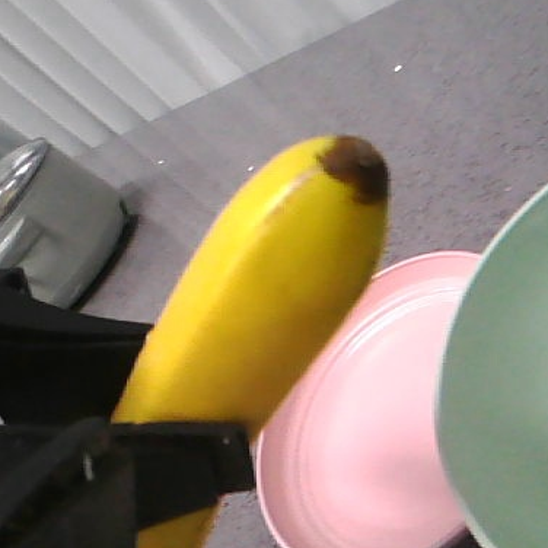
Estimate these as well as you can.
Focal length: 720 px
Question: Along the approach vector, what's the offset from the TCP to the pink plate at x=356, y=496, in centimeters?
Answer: 23.5 centimeters

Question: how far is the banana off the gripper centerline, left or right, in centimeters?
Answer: 1.5 centimeters left

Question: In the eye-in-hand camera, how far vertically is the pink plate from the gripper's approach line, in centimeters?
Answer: 19.1 centimeters down

